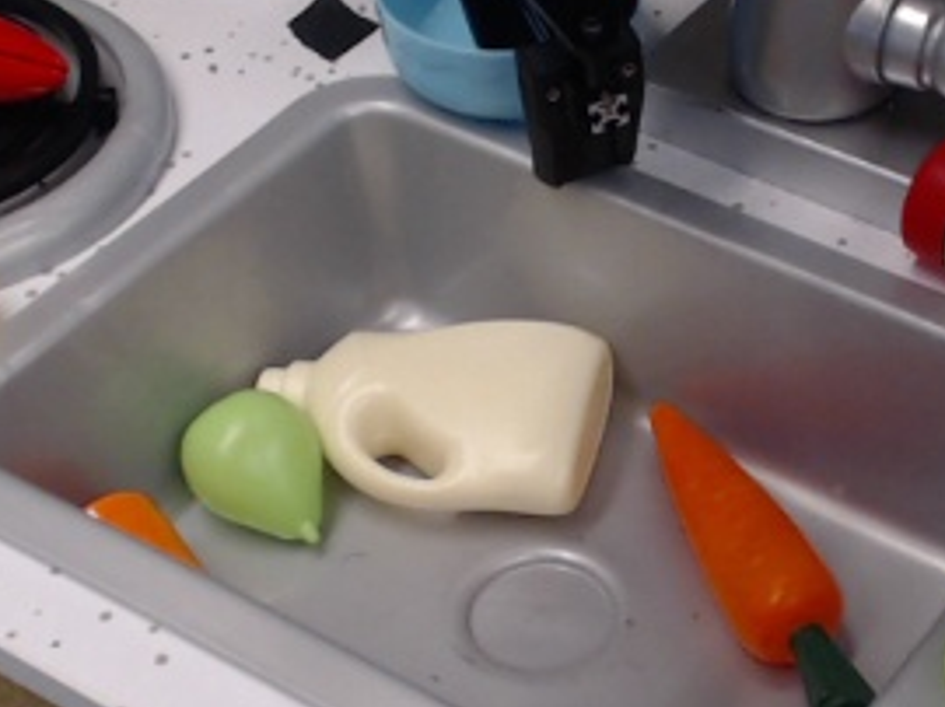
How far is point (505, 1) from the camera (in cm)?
57.9
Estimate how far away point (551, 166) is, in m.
0.55
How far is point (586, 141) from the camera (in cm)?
55.1
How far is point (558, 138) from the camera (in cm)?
53.3
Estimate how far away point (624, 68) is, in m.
0.52
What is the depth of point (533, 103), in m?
0.53
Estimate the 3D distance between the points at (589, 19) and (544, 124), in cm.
3.5
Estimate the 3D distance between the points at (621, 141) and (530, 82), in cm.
4.2
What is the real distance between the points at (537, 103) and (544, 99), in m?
0.003
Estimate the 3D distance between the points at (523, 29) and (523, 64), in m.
0.07
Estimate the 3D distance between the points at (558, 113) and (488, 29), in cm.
7.1
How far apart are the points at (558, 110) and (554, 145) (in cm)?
1.3
